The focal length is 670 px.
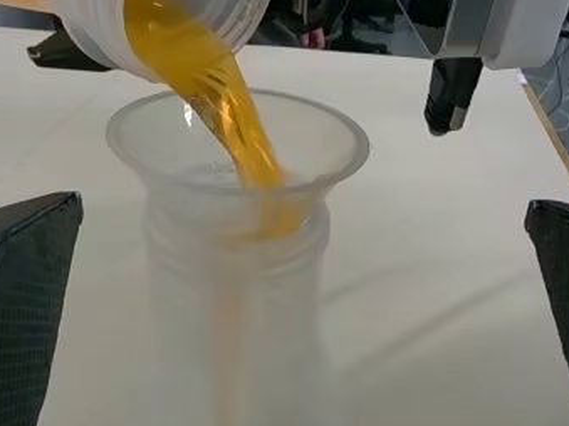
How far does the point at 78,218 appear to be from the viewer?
10.1 centimetres

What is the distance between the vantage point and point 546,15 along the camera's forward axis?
0.136 meters

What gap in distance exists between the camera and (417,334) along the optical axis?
321 millimetres

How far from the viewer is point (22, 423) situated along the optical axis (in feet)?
0.249

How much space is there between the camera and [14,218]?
8.1cm

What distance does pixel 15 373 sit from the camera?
0.074 meters

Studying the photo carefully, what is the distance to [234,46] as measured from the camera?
16.3cm

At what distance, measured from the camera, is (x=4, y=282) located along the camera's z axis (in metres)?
0.070

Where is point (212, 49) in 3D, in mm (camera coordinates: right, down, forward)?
(-18, -40, 158)

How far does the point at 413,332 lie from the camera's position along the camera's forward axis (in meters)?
0.322
